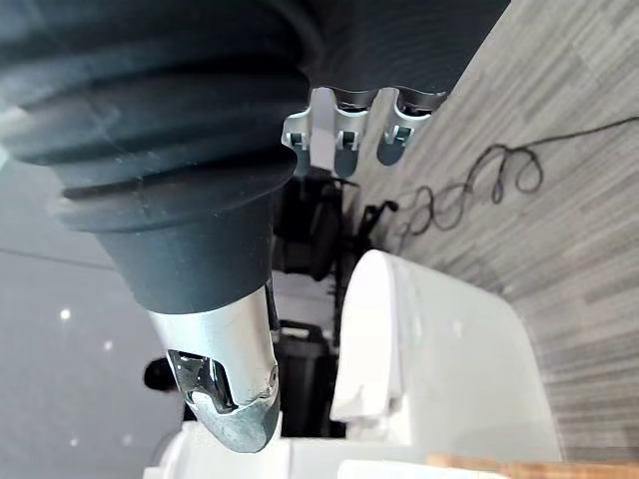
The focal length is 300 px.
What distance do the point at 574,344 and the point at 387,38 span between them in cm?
88.3

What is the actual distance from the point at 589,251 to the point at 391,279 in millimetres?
437

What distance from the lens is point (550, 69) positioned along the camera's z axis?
833mm

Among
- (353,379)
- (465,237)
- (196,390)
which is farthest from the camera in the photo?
(465,237)

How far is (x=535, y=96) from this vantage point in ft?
2.87

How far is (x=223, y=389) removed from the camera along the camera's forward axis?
0.229 ft

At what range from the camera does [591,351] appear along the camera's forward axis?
2.118 feet

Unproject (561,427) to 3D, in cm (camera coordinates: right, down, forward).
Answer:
(56.3, 40.2, 67.8)

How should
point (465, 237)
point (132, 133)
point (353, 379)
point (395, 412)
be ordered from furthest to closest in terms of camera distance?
point (465, 237)
point (353, 379)
point (395, 412)
point (132, 133)

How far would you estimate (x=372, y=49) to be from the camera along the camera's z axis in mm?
67

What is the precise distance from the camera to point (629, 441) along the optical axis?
1.799 feet

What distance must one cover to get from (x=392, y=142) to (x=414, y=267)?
0.68 meters

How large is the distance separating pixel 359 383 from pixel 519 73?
3.453 feet

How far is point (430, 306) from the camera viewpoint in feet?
2.35

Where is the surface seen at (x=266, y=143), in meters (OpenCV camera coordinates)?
(-0.008, -0.018, 0.051)

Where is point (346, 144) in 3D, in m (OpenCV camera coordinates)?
(0.018, -0.054, 0.154)

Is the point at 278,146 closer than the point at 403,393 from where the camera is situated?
Yes

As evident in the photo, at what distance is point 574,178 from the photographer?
2.399 feet

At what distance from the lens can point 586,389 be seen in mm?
643

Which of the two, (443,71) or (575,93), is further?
(575,93)

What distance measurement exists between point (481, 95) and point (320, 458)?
128.1cm

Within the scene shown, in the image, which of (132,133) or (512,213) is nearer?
(132,133)
